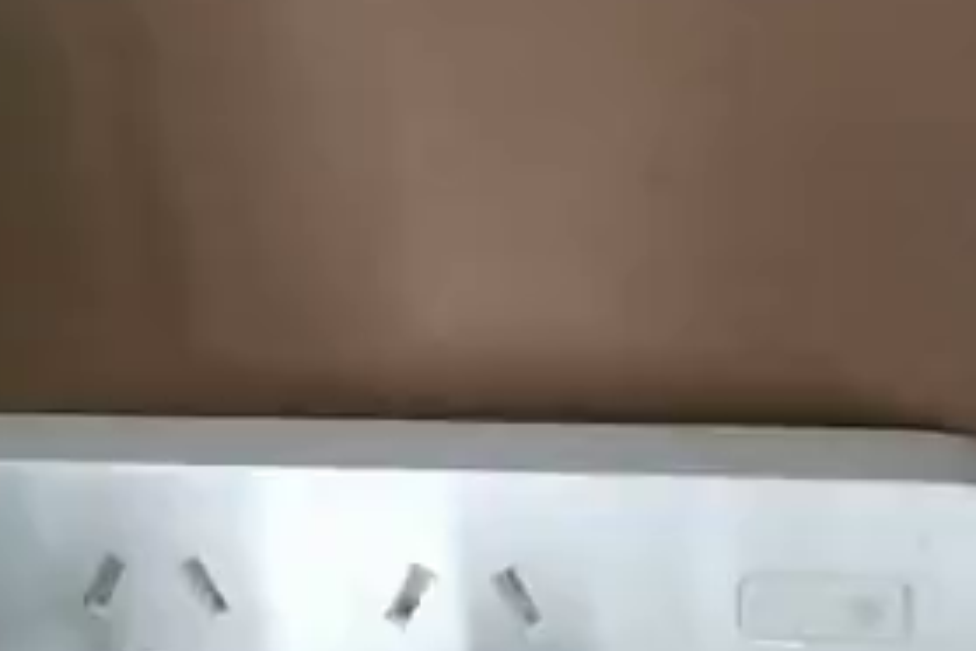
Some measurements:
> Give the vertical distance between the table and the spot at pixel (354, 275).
Its height is 0 centimetres.
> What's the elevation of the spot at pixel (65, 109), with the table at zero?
Its height is 0 centimetres.
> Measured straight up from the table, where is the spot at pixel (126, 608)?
It's 3 centimetres up.
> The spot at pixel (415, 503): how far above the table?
Its height is 3 centimetres.
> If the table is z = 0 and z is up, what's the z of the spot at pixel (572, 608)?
Its height is 3 centimetres.
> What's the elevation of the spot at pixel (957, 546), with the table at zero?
It's 3 centimetres up.
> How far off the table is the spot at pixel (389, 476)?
Its height is 3 centimetres.
